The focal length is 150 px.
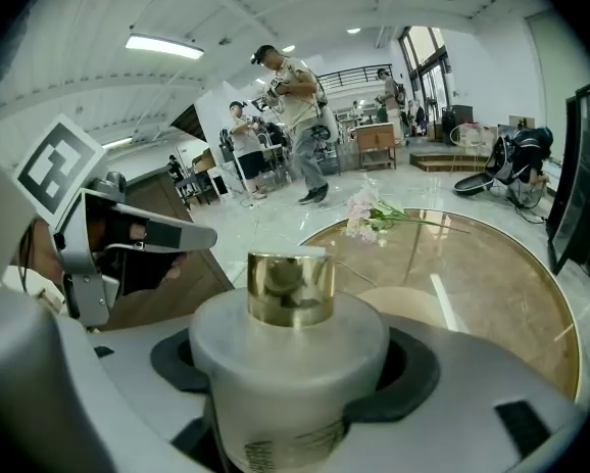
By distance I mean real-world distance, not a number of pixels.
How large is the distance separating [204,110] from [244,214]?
2.99 metres

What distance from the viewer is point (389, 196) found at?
1.41m

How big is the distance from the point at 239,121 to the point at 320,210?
1.86 metres

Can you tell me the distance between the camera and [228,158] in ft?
10.69

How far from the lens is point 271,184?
9.822 ft

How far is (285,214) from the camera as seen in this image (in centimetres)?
168.4

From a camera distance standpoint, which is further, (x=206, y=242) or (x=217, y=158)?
(x=217, y=158)

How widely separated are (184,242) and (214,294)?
0.60 m

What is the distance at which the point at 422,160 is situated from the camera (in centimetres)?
191.0

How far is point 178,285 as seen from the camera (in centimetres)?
46.5

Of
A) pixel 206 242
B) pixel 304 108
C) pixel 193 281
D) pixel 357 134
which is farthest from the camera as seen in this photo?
pixel 357 134

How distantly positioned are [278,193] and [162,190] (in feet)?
7.04

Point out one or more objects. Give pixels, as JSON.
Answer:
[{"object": "container", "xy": [288, 374]}, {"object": "shiny gold cap", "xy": [290, 288]}]

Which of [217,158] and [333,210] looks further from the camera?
[217,158]

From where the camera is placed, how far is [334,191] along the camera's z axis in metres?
1.91

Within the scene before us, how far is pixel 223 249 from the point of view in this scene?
4.539ft

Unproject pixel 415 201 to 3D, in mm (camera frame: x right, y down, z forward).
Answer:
(1127, -317, 1197)

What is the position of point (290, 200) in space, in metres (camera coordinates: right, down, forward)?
(-0.061, -0.481, 2.021)
